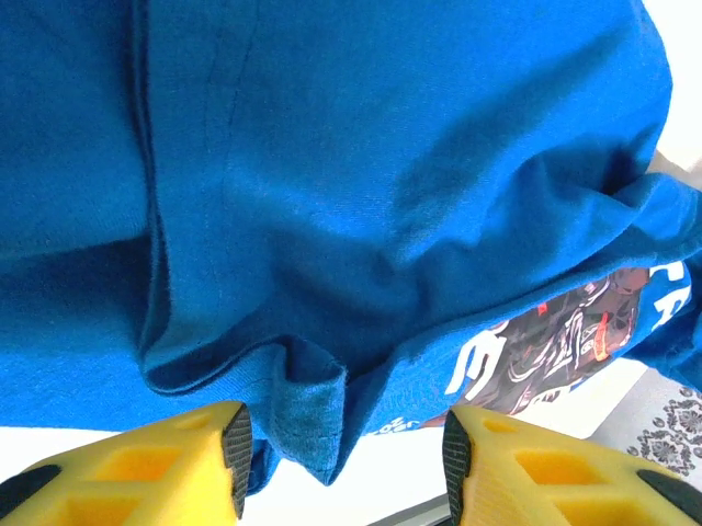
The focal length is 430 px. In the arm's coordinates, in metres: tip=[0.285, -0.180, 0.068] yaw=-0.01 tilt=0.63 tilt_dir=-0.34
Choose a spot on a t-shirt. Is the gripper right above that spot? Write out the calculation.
T-shirt: at (362, 197)
Going straight down, the gripper lands at: (325, 396)
Gap right in the picture ≈ 0.034 m
Gap up in the picture ≈ 0.027 m
Picture right, in the arm's axes = (cos(yaw), sin(yaw)) = (cos(-0.01), sin(-0.01)) = (1.000, -0.010)
Picture up, in the arm's axes = (-sin(yaw), cos(yaw)) = (0.010, 1.000)
Move = gap right * picture right + gap up * picture up = 0.034 * (1.000, -0.010) + 0.027 * (0.010, 1.000) = (0.034, 0.027) m
New position = tip + move = (0.285, -0.180) + (0.034, 0.027) = (0.319, -0.153) m
Length of the move = sqrt(0.034^2 + 0.027^2) = 0.043 m
Lined up (within 0.02 m)? 0.043 >= 0.02, so no
